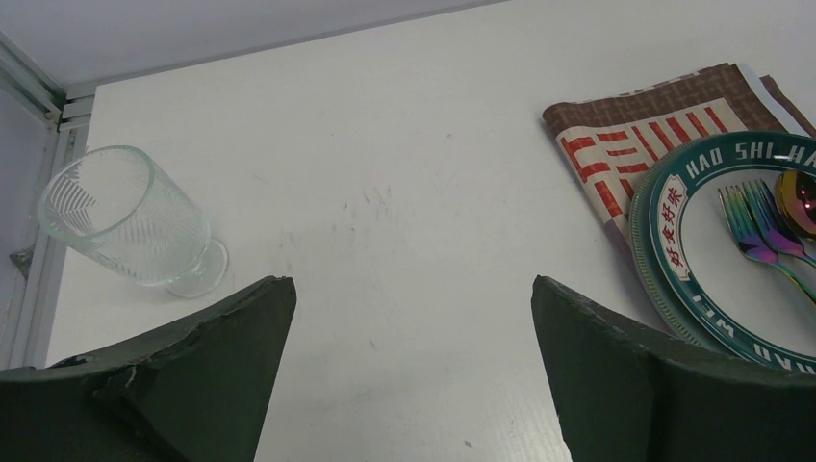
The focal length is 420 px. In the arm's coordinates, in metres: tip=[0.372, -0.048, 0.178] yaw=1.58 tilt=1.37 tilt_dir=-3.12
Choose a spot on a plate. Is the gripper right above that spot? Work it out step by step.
Plate: at (754, 313)
Spot straight below the gripper: (422, 370)
Error right in the picture ≈ 0.222 m
Error up in the picture ≈ 0.030 m
Picture right, in the arm's axes = (cos(yaw), sin(yaw)) = (cos(1.58), sin(1.58)) = (-0.009, 1.000)
Picture up, in the arm's axes = (-sin(yaw), cos(yaw)) = (-1.000, -0.009)
Move = error right * picture right + error up * picture up = 0.222 * (-0.009, 1.000) + 0.030 * (-1.000, -0.009) = (-0.032, 0.222) m
New position = tip + move = (0.372, -0.048) + (-0.032, 0.222) = (0.340, 0.174) m
Distance to move = sqrt((-0.032)^2 + 0.222^2) = 0.224 m
Lined up (within 0.02 m)? 0.224 >= 0.02, so no
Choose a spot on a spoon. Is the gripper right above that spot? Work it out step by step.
Spoon: at (794, 183)
Spot straight below the gripper: (422, 370)
Error right in the picture ≈ 0.269 m
Error up in the picture ≈ 0.120 m
Picture right, in the arm's axes = (cos(yaw), sin(yaw)) = (cos(1.58), sin(1.58)) = (-0.009, 1.000)
Picture up, in the arm's axes = (-sin(yaw), cos(yaw)) = (-1.000, -0.009)
Move = error right * picture right + error up * picture up = 0.269 * (-0.009, 1.000) + 0.120 * (-1.000, -0.009) = (-0.122, 0.268) m
New position = tip + move = (0.372, -0.048) + (-0.122, 0.268) = (0.250, 0.220) m
Distance to move = sqrt((-0.122)^2 + 0.268^2) = 0.294 m
Lined up (within 0.02 m)? 0.294 >= 0.02, so no
